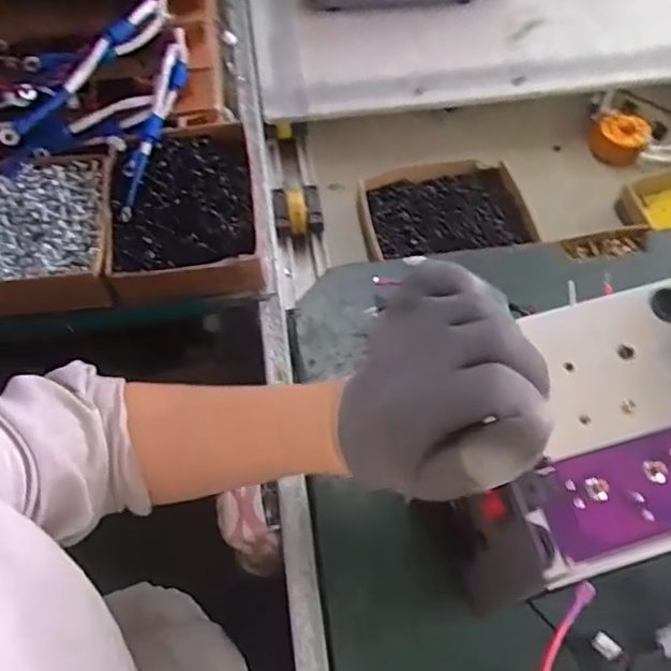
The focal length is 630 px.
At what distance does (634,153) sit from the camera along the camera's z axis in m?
0.753

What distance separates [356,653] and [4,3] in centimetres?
56.0

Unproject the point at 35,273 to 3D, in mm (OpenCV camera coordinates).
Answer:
(-253, -52, 535)

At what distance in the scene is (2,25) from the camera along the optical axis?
51.5cm

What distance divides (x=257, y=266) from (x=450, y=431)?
1.014ft

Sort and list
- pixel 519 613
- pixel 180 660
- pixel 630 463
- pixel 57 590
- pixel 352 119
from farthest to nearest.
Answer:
pixel 352 119, pixel 180 660, pixel 519 613, pixel 630 463, pixel 57 590

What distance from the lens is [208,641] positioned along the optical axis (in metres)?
0.547

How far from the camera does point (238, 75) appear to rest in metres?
0.701

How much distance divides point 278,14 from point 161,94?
29.3cm

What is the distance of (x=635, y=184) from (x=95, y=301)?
22.82 inches

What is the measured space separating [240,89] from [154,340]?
0.992 ft

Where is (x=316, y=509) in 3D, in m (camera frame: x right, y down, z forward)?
(-0.015, 0.136, 0.495)

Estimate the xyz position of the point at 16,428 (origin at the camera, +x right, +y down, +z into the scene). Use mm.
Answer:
(-172, 50, 342)

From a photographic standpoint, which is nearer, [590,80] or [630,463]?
[630,463]

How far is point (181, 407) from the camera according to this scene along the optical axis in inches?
16.56

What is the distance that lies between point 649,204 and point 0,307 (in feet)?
2.213

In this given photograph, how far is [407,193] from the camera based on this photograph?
71.0 cm

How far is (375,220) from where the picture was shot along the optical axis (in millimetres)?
695

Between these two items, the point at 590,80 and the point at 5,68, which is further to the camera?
the point at 590,80

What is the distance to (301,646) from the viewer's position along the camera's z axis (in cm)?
42.8

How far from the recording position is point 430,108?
0.735 m

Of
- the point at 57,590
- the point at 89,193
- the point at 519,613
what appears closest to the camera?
the point at 57,590

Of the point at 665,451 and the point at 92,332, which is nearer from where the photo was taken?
the point at 665,451
